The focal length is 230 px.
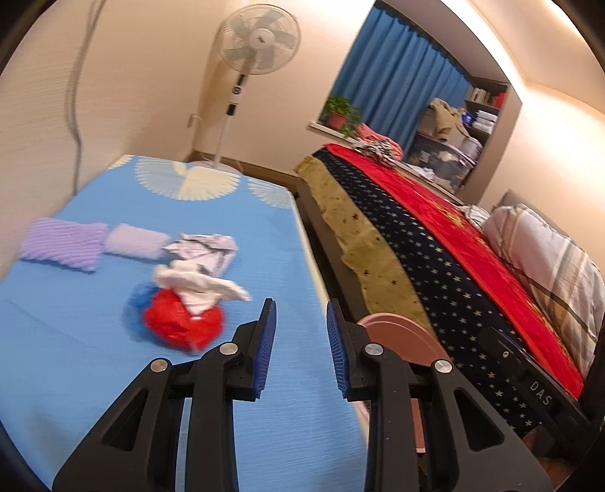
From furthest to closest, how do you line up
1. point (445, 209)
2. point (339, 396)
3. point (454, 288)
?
point (445, 209)
point (454, 288)
point (339, 396)

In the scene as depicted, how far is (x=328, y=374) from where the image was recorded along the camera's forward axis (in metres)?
0.22

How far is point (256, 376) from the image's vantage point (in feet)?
0.24

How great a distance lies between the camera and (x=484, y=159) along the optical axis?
1.85 m

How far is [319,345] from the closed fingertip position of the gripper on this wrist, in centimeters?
14.3

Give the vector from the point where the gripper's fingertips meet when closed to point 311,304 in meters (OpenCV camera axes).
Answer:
(0.011, 0.040, 0.170)

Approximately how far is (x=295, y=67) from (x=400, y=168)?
1195mm

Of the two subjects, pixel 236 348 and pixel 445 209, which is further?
pixel 445 209

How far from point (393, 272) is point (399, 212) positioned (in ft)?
0.50

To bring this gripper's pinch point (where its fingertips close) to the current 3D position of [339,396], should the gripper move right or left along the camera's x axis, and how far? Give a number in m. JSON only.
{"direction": "right", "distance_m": 0.037}

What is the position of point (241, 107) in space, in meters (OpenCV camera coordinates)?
(-0.392, -0.900, 1.269)

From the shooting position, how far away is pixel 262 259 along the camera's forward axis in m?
0.35

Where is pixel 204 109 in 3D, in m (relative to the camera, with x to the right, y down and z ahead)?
(-0.632, -0.890, 1.216)

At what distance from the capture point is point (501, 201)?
1.83m

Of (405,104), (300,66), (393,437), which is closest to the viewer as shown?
(393,437)

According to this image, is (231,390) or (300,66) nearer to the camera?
(231,390)

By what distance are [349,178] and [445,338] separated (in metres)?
0.62

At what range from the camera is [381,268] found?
55.3 cm

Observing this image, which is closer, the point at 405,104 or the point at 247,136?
the point at 247,136

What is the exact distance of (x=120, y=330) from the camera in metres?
0.17

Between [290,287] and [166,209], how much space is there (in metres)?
0.26

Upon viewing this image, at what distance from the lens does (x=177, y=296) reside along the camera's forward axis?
195 millimetres

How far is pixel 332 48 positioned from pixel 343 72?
0.71 metres

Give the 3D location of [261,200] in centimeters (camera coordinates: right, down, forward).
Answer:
(-9.0, -10.4, 50.0)

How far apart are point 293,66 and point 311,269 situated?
1.45 m

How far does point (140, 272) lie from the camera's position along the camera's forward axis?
0.777 ft

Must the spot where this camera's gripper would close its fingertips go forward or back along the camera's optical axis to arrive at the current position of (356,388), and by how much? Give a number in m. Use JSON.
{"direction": "back", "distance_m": 0.069}
